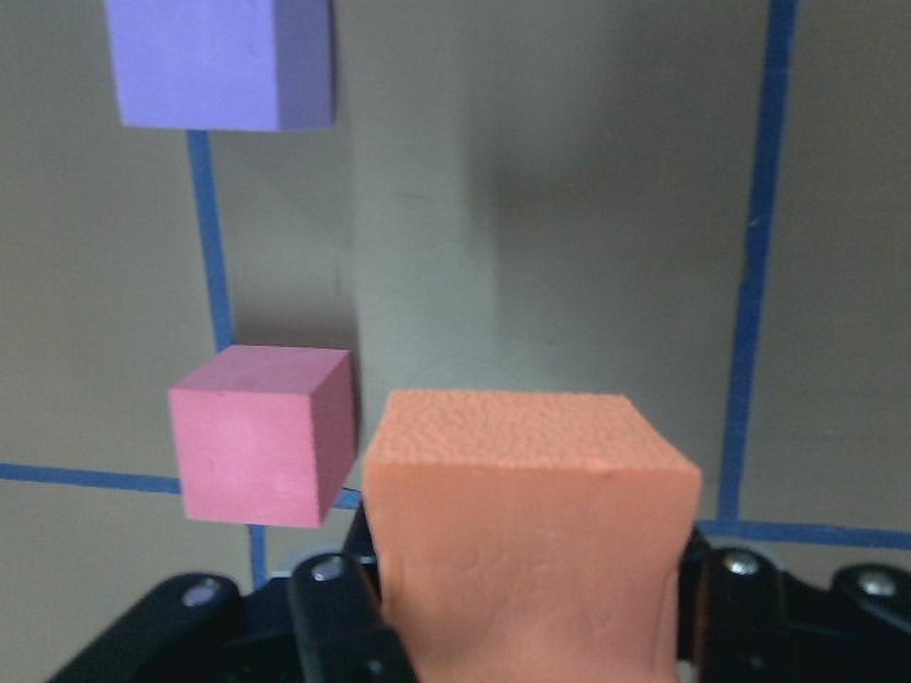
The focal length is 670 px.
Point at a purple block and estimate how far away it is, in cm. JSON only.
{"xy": [201, 64], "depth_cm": 22.2}
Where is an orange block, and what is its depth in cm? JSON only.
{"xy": [530, 515], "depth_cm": 11.6}
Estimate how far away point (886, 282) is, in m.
0.273
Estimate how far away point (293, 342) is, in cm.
31.6
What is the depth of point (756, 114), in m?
0.260
